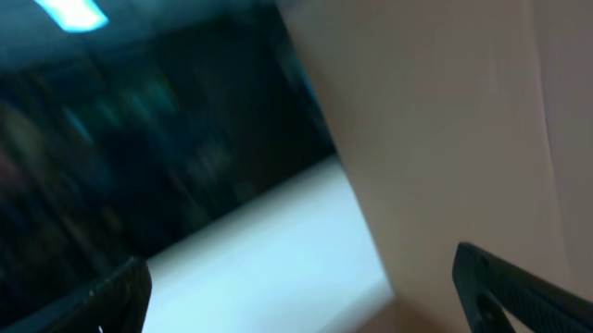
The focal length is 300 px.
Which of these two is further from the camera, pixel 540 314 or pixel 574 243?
pixel 574 243

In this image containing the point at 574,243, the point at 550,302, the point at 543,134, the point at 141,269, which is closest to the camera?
the point at 550,302

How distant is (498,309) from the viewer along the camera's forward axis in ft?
0.26

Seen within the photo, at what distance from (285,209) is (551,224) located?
44.7 cm

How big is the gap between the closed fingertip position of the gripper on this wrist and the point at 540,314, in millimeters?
61

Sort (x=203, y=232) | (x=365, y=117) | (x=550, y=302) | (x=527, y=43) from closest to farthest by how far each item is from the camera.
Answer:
(x=550, y=302), (x=527, y=43), (x=365, y=117), (x=203, y=232)

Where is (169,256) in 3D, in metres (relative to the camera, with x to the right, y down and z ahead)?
(-0.236, 0.173, 0.566)

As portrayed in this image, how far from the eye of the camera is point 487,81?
0.32m

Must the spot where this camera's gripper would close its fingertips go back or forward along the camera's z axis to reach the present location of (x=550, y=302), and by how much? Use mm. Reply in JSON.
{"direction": "back", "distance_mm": 34}

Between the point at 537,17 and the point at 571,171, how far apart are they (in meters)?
0.15

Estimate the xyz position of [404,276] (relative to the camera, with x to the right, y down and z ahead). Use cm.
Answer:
(24.7, 24.8, 66.8)

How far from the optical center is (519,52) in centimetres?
28.7

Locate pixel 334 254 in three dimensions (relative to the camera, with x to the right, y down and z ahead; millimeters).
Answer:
(102, 222, 741)

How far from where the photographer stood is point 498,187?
36.9cm

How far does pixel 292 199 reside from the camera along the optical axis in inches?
26.12

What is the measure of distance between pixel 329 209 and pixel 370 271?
0.24 m

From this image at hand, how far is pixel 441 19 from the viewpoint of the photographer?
33.4 cm

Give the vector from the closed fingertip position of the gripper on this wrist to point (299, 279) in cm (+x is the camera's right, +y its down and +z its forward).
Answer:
(1.4, 23.3, 60.6)

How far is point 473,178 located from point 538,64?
0.16 m

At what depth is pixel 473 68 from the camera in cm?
32.8

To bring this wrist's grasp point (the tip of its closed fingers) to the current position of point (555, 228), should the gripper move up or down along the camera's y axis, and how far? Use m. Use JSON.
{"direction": "down", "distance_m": 0.037}

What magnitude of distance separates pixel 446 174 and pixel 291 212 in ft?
1.10

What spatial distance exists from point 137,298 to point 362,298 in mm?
803

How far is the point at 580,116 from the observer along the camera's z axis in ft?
0.88

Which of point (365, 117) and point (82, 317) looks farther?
point (365, 117)

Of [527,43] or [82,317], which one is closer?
[82,317]

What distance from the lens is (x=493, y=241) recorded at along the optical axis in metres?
0.42
